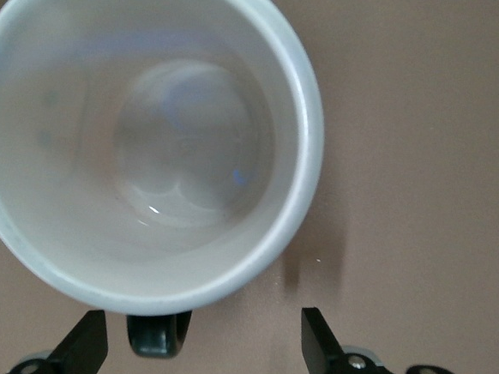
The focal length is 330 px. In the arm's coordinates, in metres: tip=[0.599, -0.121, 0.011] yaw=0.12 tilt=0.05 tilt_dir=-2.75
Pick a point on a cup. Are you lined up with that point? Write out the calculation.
Cup: at (143, 120)
Spot straight below the gripper: (207, 301)
Offset right in the image ≈ -0.031 m
Offset up in the image ≈ 0.095 m
Image right, in the arm's axes = (cos(yaw), sin(yaw)) = (cos(0.12), sin(0.12)) = (0.993, 0.120)
Image up, in the arm's axes = (-sin(yaw), cos(yaw)) = (-0.120, 0.993)
Move = offset right × image right + offset up × image up = -0.031 × (0.993, 0.120) + 0.095 × (-0.120, 0.993) = (-0.042, 0.091) m
Target = tip + move = (0.599, -0.121) + (-0.042, 0.091) = (0.557, -0.030) m
Distance to move = √((-0.042)² + 0.091²) = 0.100 m
Lined up (within 0.02 m)? 0.100 ≥ 0.02, so no
